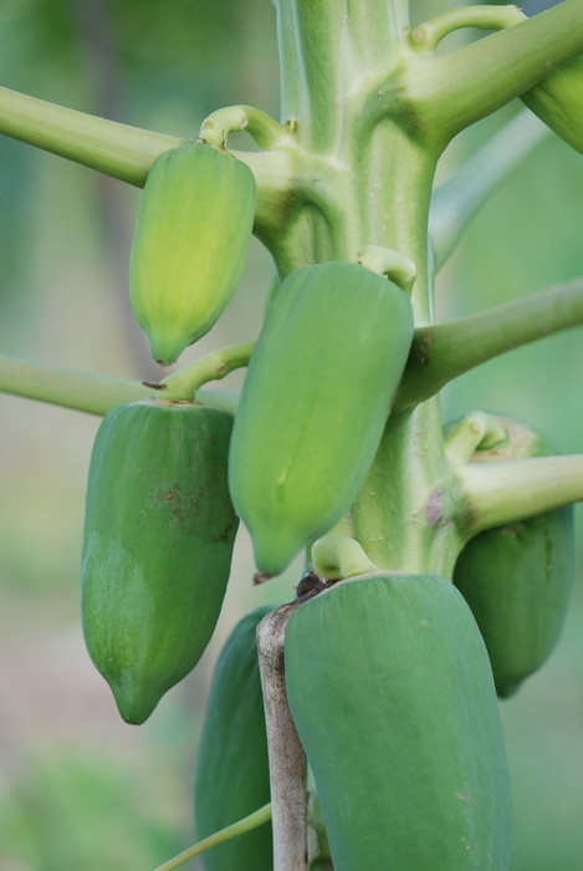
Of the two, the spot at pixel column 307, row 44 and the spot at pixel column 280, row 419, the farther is the spot at pixel column 307, row 44.
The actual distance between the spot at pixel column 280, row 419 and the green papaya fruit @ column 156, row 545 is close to 13.3 cm.
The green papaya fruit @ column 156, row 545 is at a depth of 94.2 cm.
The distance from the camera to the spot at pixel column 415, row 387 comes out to 93.0 cm.
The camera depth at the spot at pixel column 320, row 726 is 88.3 cm.
